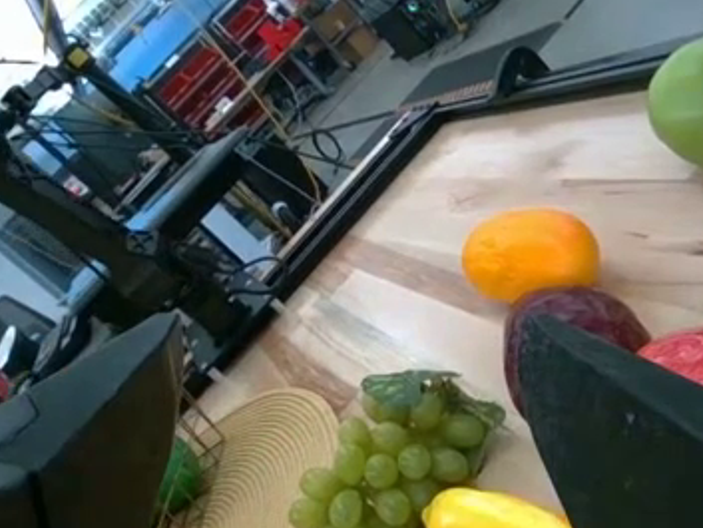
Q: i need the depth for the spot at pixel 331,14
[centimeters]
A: 495.7 cm
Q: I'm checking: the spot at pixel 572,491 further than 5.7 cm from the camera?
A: Yes
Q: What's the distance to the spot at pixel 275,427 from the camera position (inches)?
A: 21.8 in
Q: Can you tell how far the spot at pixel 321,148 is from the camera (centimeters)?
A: 519.8 cm
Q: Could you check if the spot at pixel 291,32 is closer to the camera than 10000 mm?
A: Yes
